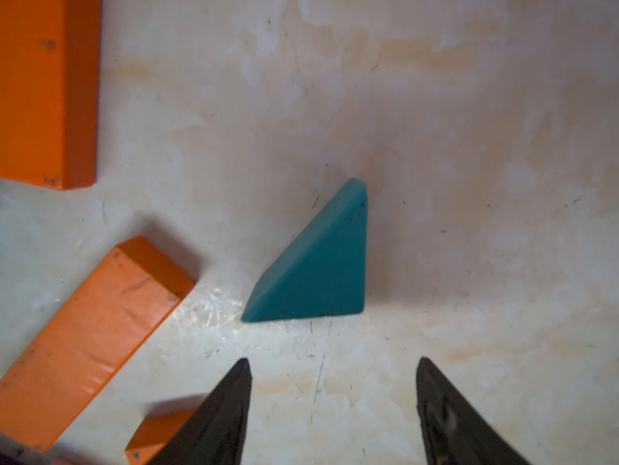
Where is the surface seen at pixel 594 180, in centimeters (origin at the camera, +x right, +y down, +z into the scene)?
(13.4, -2.3, 11.2)

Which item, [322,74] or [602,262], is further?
[602,262]

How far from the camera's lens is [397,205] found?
0.11 m

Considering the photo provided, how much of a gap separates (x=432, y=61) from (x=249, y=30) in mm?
70

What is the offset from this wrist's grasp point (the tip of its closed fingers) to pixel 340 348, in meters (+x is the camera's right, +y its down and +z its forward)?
(0.008, 0.002, 0.030)

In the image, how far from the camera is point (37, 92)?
0.09m

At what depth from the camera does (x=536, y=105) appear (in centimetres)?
10.4

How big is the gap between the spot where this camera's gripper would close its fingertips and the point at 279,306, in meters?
0.03

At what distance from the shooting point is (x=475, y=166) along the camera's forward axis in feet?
0.36

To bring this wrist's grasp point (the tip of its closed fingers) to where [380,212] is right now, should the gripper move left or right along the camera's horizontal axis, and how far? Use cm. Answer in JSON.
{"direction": "right", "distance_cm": 2.4}

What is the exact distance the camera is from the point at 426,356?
0.420 ft

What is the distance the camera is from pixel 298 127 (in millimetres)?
102

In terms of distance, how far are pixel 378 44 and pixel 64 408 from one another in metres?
0.18

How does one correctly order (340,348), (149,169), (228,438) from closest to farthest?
(228,438) → (149,169) → (340,348)

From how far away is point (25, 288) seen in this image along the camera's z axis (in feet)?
0.37

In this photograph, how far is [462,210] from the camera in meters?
0.11

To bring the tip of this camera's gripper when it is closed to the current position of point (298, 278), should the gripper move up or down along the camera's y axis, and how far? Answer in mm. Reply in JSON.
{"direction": "up", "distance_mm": 34}

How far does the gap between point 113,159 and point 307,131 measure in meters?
0.07

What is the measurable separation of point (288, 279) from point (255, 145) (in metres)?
0.05

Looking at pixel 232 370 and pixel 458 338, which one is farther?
pixel 458 338

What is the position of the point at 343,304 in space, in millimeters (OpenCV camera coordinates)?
(13, 25, 98)

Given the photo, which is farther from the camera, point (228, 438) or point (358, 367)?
point (358, 367)

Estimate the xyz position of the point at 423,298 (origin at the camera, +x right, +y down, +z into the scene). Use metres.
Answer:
(0.055, 0.029, 0.121)

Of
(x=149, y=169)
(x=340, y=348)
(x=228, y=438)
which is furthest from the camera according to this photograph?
(x=340, y=348)

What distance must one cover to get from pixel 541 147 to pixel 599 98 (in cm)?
3.1

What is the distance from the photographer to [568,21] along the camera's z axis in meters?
0.10

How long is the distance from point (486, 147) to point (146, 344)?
168 mm
